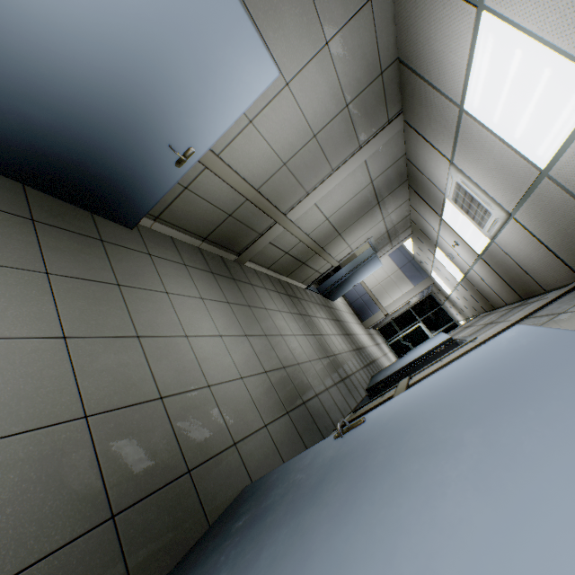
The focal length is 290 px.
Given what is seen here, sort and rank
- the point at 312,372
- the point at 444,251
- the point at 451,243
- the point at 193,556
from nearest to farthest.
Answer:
the point at 193,556
the point at 312,372
the point at 451,243
the point at 444,251

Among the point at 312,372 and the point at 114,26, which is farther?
the point at 312,372

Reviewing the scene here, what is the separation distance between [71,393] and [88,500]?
536 millimetres

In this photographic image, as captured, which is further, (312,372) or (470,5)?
(312,372)

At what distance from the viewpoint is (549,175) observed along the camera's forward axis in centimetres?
250

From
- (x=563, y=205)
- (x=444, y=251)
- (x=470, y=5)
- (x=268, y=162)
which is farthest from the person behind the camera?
(x=444, y=251)

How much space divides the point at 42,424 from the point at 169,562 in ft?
3.02

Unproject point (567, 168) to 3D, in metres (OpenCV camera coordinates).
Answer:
(2.21, -0.94, 2.27)

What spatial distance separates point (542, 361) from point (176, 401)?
2.08 meters

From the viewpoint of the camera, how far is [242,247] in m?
4.66

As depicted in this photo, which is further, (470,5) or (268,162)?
(268,162)

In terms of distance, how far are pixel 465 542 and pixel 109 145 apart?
2.89 m

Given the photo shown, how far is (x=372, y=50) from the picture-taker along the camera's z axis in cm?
298

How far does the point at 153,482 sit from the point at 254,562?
0.95 metres

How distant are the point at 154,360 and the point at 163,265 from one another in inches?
48.4

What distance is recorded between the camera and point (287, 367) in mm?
3895

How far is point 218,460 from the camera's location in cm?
204

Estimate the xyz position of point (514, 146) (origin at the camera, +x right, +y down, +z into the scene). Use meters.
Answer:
(2.05, -1.27, 2.60)

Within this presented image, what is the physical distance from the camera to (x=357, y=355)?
7727mm

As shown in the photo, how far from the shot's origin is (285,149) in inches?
136

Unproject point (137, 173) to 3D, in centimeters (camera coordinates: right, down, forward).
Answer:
(-131, -100, 252)

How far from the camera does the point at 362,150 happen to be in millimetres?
4203

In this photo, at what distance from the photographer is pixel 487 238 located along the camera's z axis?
4.41m
